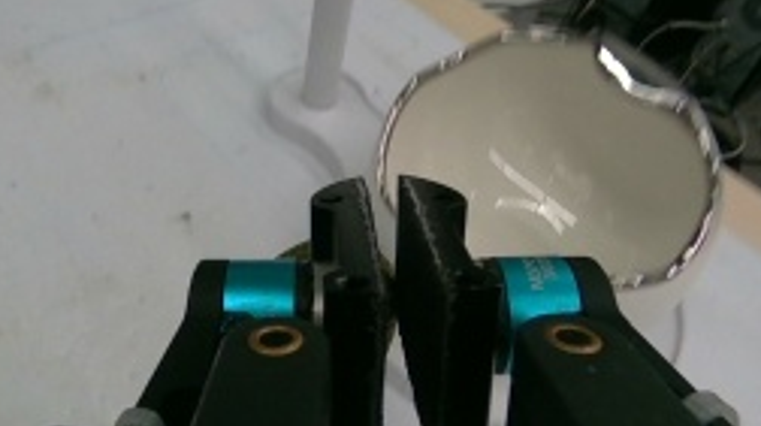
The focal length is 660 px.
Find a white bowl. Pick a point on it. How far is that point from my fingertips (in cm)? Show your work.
Where the fingertips would meet: at (365, 249), depth ≈ 11.2 cm
White bowl: at (575, 149), depth ≈ 28.7 cm
Forward = object depth - fingertip depth = 28.7 - 11.2 = 17.5 cm
Right of the fingertips ≈ 10.6 cm
Down from the fingertips ≈ -3.3 cm
Total distance = √(forward² + right² + down²) = √(17.5² + 10.6² + (-3.3)²) = 20.7 cm
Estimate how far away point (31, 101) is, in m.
0.370
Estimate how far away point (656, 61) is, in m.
1.546
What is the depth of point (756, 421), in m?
0.285
